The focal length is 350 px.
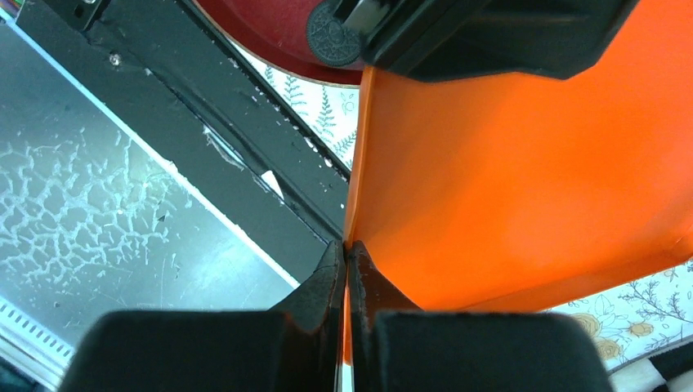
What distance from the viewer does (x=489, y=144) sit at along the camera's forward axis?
15.5 cm

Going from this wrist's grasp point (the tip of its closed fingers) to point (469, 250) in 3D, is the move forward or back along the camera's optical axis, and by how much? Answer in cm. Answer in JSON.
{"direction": "forward", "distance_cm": 4.0}

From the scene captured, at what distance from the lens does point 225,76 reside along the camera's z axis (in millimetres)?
296

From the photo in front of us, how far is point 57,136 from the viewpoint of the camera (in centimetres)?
34.0

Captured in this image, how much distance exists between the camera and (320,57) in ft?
0.87

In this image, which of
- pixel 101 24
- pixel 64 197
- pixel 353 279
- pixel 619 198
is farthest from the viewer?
pixel 64 197

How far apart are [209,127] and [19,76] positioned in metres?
0.18

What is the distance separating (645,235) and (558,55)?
0.744 feet

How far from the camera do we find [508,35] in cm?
9.7

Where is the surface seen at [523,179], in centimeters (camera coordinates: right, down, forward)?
(8.7, -1.0, 17.6)

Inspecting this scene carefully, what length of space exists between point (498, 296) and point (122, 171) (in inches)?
13.93

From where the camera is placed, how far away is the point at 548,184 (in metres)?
0.19

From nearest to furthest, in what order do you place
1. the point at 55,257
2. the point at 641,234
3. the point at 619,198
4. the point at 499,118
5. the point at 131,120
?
the point at 499,118, the point at 619,198, the point at 641,234, the point at 131,120, the point at 55,257

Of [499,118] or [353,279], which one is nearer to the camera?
[353,279]

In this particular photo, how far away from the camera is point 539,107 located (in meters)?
0.15

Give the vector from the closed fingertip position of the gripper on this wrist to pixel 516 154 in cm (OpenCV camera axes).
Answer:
(7.9, -4.0, 1.6)

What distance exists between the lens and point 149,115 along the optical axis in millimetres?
317

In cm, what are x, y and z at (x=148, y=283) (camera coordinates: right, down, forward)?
(-23.2, 9.6, 40.4)

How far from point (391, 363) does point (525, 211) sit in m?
0.18

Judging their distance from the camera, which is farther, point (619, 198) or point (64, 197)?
point (64, 197)

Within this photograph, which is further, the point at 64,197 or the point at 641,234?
the point at 64,197

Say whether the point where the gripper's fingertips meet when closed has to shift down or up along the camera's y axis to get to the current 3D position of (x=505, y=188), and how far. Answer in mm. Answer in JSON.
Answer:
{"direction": "up", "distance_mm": 24}

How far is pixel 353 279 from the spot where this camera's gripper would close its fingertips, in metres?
0.05

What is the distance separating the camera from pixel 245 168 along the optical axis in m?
0.33

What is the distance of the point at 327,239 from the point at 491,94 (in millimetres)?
236

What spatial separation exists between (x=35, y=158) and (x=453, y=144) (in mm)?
418

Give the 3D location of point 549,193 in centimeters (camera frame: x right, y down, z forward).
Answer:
(10.8, -0.4, 19.0)
